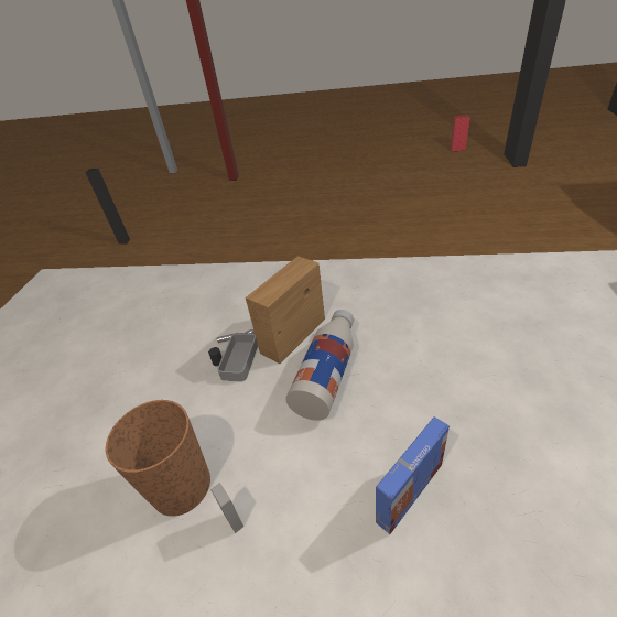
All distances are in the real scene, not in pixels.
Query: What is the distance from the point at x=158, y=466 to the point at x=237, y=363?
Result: roughly 22.3 cm
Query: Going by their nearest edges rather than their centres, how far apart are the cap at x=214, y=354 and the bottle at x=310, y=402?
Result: roughly 12.1 cm
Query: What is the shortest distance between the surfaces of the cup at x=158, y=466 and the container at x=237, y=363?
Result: roughly 11.0 cm
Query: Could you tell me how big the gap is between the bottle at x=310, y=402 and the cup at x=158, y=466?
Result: roughly 10.5 cm
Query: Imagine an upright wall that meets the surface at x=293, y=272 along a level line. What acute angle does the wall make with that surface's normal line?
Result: roughly 0°
